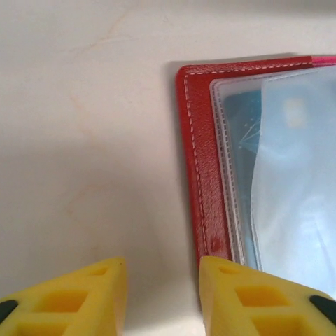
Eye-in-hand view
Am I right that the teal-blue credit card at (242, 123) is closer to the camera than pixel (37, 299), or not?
no
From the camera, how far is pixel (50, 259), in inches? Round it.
4 inches
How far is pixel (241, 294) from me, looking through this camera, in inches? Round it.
3 inches
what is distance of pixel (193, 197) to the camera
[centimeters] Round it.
11 centimeters
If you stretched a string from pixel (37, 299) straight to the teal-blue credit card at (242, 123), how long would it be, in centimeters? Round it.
9 centimeters
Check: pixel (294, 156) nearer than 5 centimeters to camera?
no
